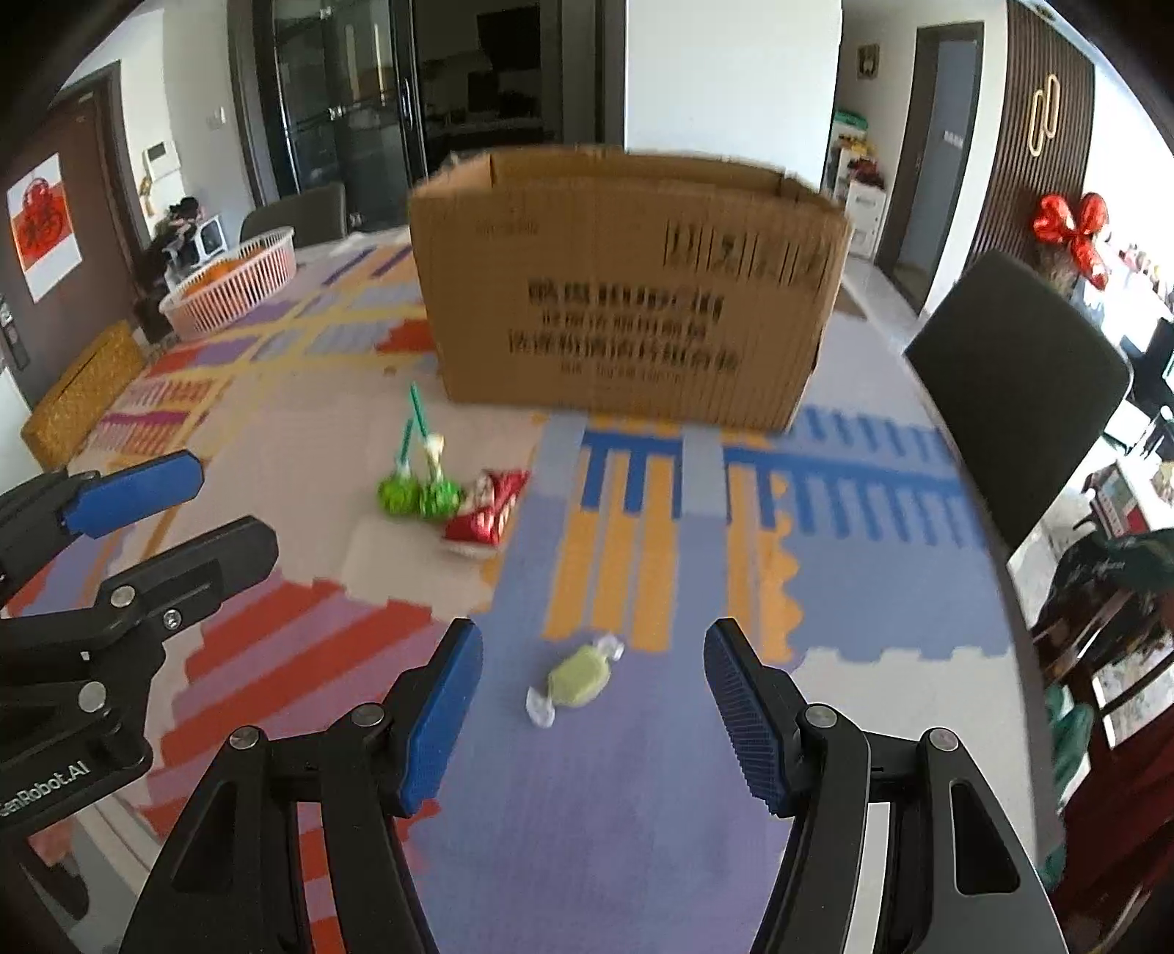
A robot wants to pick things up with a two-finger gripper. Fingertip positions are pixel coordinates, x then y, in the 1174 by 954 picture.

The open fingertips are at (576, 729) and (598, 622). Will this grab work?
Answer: No

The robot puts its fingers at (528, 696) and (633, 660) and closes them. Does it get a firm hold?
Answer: No

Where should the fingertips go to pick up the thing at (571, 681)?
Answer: [[557, 642], [619, 708]]

